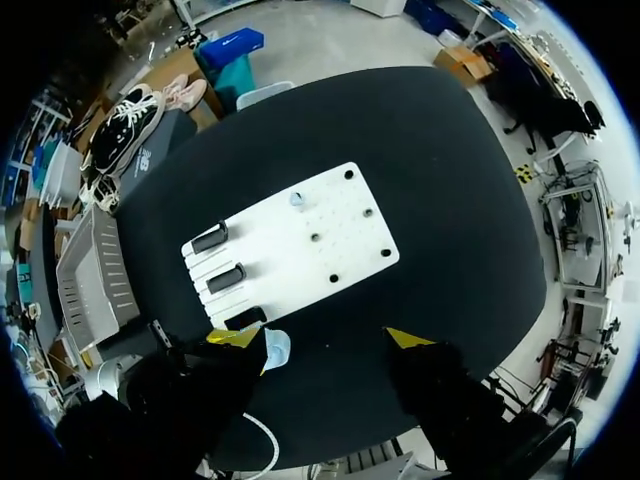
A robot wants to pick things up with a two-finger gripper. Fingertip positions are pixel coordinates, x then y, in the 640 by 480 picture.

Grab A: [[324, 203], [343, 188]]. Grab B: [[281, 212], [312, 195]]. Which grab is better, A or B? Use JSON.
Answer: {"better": "B", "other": "misses"}

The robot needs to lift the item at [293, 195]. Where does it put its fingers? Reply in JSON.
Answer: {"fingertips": [[286, 212], [306, 196]]}

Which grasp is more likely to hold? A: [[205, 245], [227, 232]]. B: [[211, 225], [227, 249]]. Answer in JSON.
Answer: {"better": "B", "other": "too_narrow"}

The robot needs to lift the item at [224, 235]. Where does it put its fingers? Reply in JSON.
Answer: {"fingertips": [[210, 226], [221, 252]]}

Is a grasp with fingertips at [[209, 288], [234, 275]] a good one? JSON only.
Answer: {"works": false, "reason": "finger_hits_object"}

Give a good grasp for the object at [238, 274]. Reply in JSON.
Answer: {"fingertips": [[225, 263], [238, 291]]}

